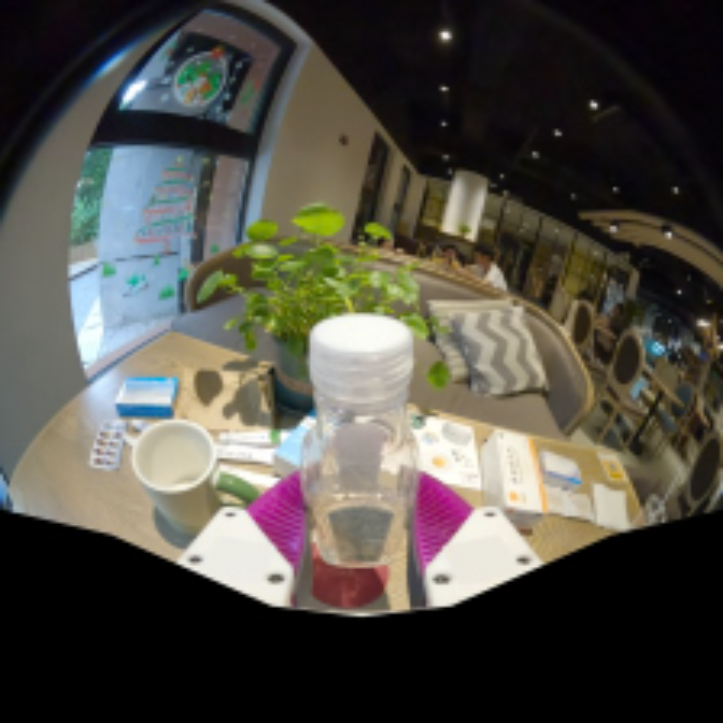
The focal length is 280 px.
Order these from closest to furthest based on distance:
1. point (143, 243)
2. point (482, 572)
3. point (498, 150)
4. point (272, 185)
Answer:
1. point (482, 572)
2. point (143, 243)
3. point (272, 185)
4. point (498, 150)

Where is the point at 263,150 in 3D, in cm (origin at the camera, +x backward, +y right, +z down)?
(-128.4, -60.8, -129.4)

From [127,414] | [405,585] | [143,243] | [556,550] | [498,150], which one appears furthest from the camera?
[498,150]

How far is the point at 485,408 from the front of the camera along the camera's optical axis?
95.9 centimetres

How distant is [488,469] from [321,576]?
27.9cm

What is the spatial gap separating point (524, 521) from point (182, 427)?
16.25 inches

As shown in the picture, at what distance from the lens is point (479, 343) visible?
1.076m

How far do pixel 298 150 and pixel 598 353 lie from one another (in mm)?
4274

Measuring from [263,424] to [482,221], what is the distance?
6246mm

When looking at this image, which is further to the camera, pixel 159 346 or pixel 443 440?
pixel 159 346

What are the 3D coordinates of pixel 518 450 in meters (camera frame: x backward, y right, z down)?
(-0.363, 0.235, 0.135)

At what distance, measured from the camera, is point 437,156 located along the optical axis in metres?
4.079

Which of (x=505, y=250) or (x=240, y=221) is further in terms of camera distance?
(x=505, y=250)

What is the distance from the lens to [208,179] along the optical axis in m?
1.071

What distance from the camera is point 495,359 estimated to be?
3.443 ft

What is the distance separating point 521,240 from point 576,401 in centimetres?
552.8

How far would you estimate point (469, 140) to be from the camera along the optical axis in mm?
3061

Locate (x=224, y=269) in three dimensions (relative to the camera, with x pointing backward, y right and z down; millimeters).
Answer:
(-1148, -637, -421)

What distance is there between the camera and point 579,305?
2253mm

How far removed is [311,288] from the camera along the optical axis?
14.04 inches

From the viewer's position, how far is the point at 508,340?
3.517 ft

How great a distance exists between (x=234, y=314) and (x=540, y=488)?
1.167 meters
